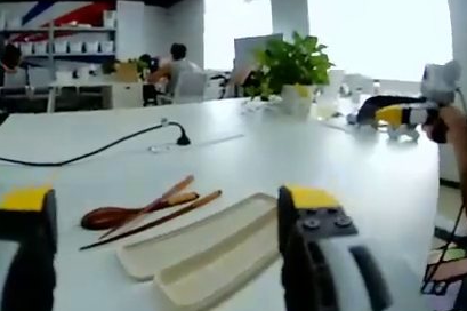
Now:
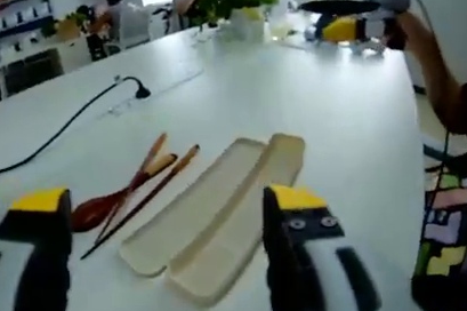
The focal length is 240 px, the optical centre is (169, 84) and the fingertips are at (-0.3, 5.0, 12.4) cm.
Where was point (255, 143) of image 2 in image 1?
[273, 199]
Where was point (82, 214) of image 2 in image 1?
[95, 216]
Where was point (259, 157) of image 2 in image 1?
[274, 208]
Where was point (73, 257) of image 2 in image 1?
[63, 254]
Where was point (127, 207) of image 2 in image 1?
[139, 222]
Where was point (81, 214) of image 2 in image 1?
[94, 216]
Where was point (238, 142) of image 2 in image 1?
[257, 195]
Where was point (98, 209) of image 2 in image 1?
[111, 217]
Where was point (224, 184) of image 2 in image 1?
[235, 223]
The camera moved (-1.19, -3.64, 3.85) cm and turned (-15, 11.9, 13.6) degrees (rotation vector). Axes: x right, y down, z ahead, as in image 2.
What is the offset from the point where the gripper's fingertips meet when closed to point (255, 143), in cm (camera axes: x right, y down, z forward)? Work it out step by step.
In image 1: (273, 199)
Lens distortion: too large to triangulate
Depth ≈ 33.2 cm
Right of the camera ≈ 12.7 cm
Down from the camera ≈ 8.7 cm
Offset = (right, down, depth) − fingertips = (12.7, 8.7, 33.2) − (-0.3, 5.0, 12.4) = (13.0, 3.7, 20.8) cm
Between the fingers? no
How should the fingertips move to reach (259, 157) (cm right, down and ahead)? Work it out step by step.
In image 1: (274, 208)
Lens distortion: too large to triangulate
Depth ≈ 29.3 cm
Right of the camera ≈ 12.1 cm
Down from the camera ≈ 9.6 cm
Offset = (right, down, depth) − fingertips = (12.1, 9.6, 29.3) − (-0.3, 5.0, 12.4) = (12.4, 4.6, 16.9) cm
Between the fingers? no
